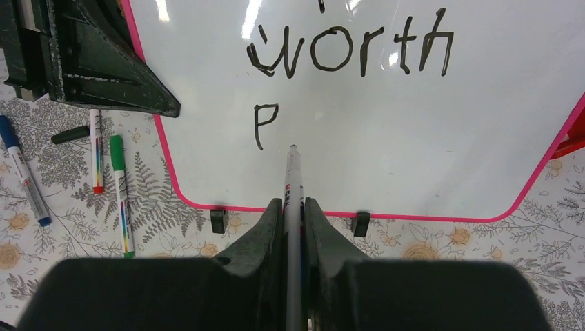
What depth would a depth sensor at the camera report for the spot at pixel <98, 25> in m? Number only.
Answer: 0.197
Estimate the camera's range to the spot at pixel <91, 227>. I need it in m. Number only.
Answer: 0.336
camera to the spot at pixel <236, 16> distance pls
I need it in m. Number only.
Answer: 0.219
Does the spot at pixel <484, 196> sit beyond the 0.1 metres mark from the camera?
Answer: Yes
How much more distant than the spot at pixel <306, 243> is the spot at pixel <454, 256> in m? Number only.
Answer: 0.238
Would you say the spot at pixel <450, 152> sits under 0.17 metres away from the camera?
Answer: No
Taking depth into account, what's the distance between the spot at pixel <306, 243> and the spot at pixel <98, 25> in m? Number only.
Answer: 0.207
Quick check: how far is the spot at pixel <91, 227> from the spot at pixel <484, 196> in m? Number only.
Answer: 0.421
